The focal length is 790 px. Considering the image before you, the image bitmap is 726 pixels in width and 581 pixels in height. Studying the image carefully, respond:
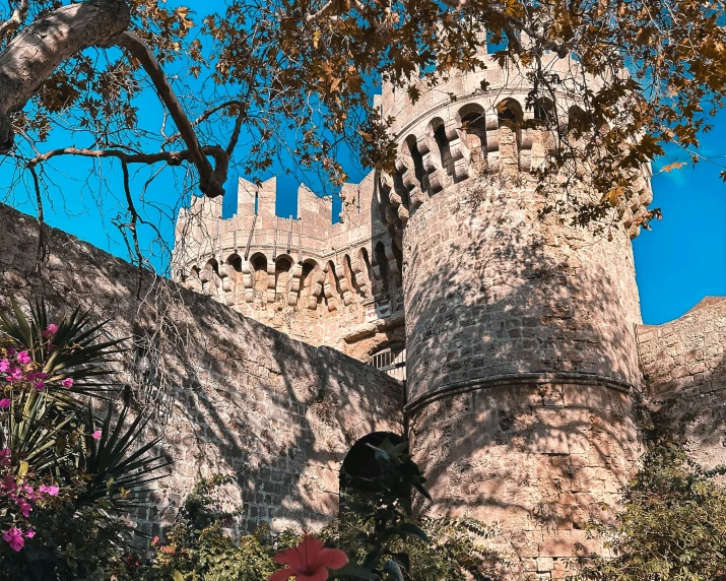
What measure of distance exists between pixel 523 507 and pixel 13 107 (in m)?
6.72

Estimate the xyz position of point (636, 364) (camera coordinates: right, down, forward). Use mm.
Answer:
(3623, 976, 10430)

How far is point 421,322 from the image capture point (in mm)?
10391

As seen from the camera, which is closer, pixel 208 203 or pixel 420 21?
pixel 420 21

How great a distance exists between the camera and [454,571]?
8.06m

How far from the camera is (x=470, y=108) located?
10.9 metres

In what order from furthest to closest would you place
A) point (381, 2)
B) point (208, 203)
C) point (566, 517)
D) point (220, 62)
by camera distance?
point (208, 203) → point (566, 517) → point (220, 62) → point (381, 2)

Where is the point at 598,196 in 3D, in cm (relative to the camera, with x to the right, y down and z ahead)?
(316, -126, 1054)

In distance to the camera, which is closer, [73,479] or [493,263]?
[73,479]

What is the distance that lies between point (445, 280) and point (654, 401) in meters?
3.18

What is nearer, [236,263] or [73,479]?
[73,479]

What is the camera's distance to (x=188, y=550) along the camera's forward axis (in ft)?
17.8

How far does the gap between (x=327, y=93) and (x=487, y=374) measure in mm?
4541

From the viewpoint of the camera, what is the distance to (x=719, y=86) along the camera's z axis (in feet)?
17.3

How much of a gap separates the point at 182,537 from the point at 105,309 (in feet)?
7.91

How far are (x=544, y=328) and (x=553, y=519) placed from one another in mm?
2227

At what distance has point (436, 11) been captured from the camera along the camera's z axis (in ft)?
20.7

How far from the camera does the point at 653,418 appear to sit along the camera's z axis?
10.2 metres

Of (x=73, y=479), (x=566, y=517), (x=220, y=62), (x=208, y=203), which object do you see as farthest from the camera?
(x=208, y=203)

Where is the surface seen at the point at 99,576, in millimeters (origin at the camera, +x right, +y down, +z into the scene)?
(-1376, 1490, 4098)

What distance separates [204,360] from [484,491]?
3.49m

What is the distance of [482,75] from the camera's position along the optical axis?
10875 millimetres

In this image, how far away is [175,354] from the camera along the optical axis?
7.89 m
